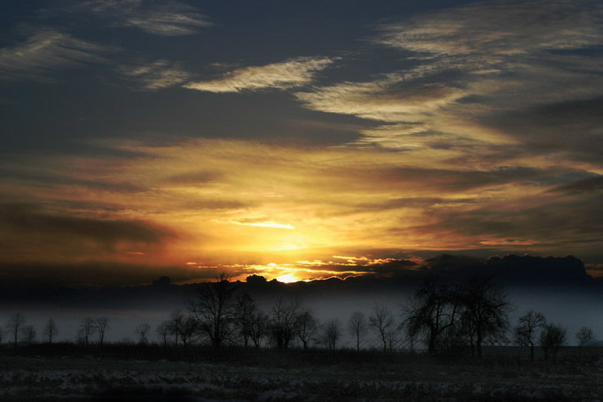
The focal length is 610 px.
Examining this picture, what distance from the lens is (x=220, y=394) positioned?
139 feet

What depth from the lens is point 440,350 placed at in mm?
77500

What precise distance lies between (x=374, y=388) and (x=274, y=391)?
6.95 metres

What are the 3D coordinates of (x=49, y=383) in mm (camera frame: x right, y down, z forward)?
(-17214, 12464, 41719)

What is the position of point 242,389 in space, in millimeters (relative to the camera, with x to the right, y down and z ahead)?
(-4265, 13596, 44219)

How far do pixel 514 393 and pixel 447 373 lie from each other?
1652 cm

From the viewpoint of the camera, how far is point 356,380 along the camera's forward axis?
45531 mm

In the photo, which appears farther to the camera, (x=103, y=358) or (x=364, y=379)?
(x=103, y=358)

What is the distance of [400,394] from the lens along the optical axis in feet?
134

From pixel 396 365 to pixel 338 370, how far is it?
6.63 meters

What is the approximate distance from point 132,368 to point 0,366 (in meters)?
10.1

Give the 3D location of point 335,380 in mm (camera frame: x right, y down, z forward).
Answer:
(2567, 13467, 45969)

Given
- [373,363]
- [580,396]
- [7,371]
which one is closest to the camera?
[580,396]

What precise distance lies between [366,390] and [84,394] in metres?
18.9

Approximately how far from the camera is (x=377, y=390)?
41.9 metres

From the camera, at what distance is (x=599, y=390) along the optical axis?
39000 mm

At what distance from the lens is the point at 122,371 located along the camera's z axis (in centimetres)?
4722

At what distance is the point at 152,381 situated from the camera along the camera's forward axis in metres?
45.0

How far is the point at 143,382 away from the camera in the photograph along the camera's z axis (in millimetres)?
44656

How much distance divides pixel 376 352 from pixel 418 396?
32973 mm

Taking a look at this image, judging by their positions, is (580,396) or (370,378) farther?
(370,378)

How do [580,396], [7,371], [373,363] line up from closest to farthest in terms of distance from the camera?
[580,396], [7,371], [373,363]
